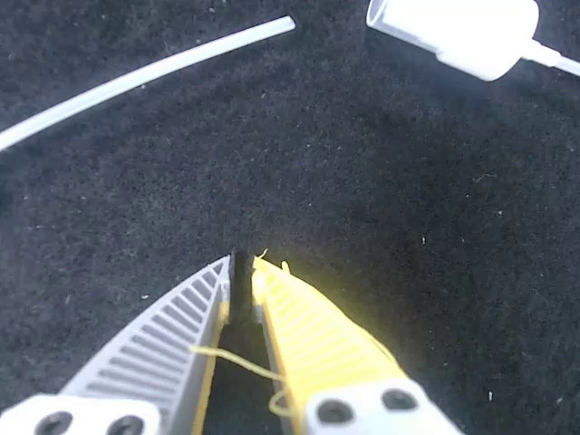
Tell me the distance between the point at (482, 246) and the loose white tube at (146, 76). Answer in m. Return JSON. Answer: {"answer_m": 0.119}
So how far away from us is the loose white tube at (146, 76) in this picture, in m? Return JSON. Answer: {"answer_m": 0.118}
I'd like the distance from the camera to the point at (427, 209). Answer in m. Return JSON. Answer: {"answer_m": 0.134}
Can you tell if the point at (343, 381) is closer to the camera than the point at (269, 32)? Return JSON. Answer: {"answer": true}
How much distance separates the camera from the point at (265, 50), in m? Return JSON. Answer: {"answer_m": 0.123}
